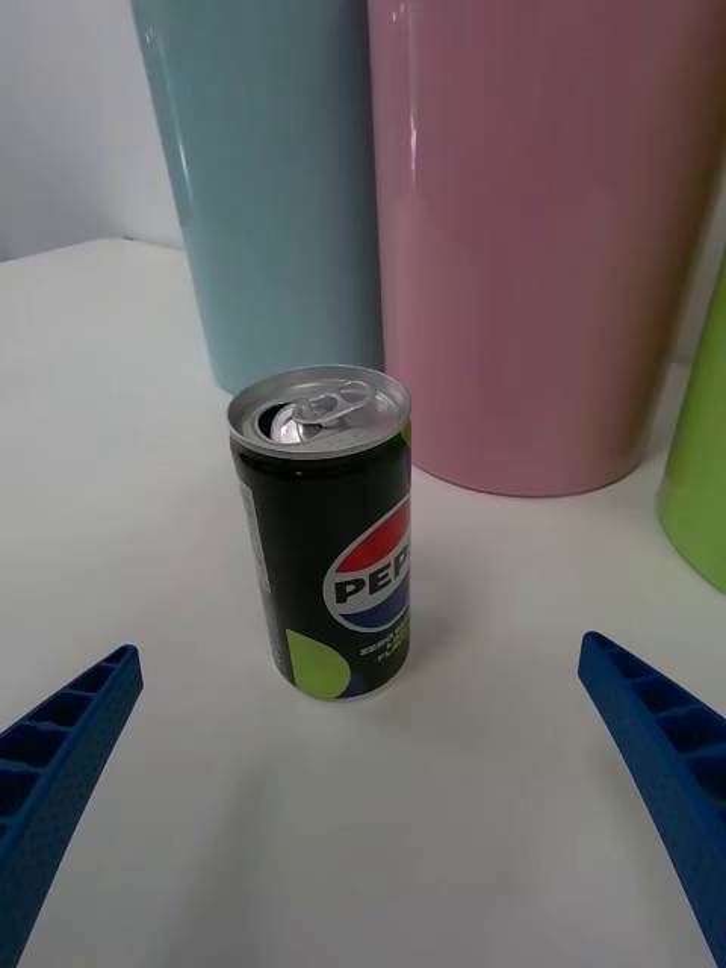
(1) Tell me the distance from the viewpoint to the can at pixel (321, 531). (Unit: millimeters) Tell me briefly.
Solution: The depth of the can at pixel (321, 531) is 158 mm.
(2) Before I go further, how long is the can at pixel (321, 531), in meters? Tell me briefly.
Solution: Measured end to end, the can at pixel (321, 531) is approximately 0.109 m.
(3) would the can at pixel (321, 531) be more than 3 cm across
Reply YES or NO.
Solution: YES
